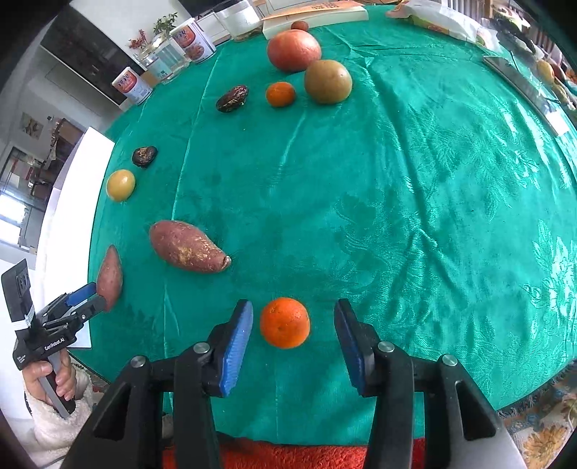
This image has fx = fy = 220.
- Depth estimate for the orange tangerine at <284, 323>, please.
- 4.1 inches.
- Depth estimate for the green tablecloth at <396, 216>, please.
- 5.7 inches.
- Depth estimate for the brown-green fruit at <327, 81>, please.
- 6.4 inches.
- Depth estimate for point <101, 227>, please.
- 11.5 inches.
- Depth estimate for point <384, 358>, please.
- 2.6 inches.
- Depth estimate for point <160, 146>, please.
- 10.8 inches.
